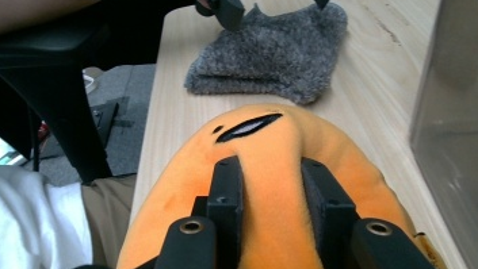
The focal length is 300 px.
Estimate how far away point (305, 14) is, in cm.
32.0
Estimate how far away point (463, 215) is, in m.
0.16
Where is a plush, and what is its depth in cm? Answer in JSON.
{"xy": [268, 134], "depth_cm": 11.1}
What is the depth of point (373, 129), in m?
0.23
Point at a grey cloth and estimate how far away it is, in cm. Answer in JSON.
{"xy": [272, 58], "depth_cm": 26.4}
